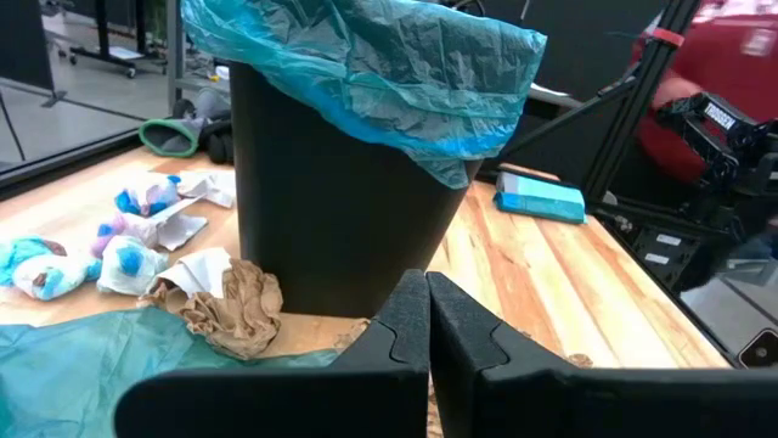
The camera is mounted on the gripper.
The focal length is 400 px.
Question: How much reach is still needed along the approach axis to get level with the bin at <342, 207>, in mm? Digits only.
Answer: 113

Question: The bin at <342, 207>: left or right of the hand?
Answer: left

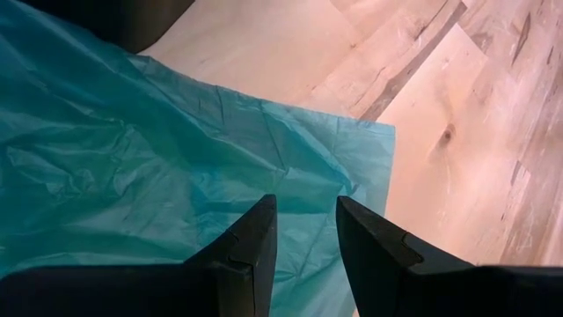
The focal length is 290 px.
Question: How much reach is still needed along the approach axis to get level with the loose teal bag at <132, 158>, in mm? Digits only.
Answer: 25

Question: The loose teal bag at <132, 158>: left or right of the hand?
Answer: left

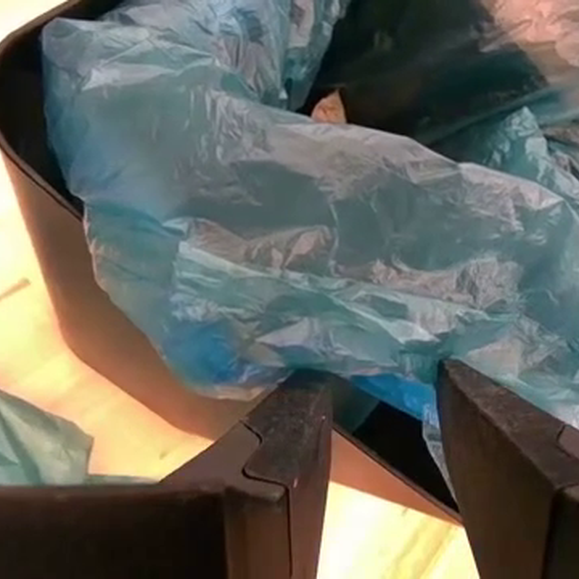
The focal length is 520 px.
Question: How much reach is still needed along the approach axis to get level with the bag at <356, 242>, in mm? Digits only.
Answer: 15

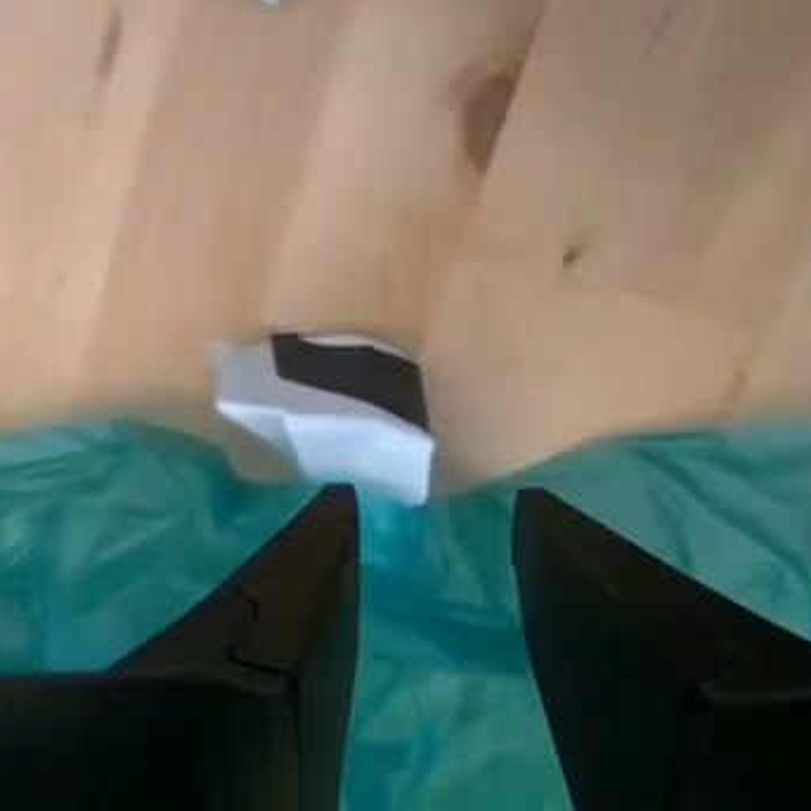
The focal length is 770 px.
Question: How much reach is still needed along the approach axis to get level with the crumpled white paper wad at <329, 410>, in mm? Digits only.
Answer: 69

